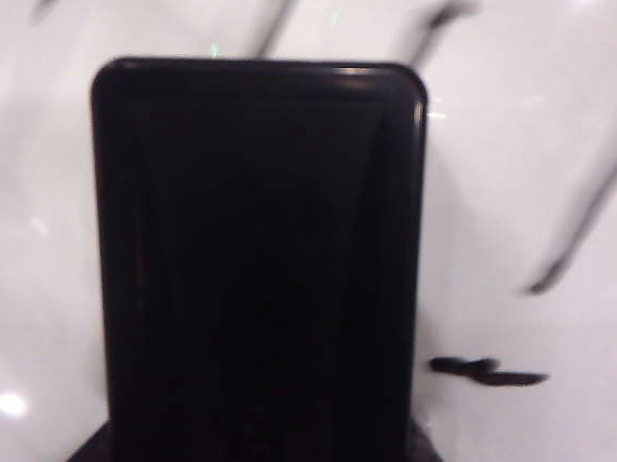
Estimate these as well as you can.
distance from camera to the board among dark marker strokes seen at [490, 374]? Measure in cm. Round it. Number only.
11
Which sits closer to the camera, the black eraser seen at [257, 266] or the point at [16, 452], in this frame?
black eraser seen at [257, 266]
From where the camera sits, does the point at [65, 125] lie nearer than the whiteboard seen at [523, 159]? Return a boolean.
false
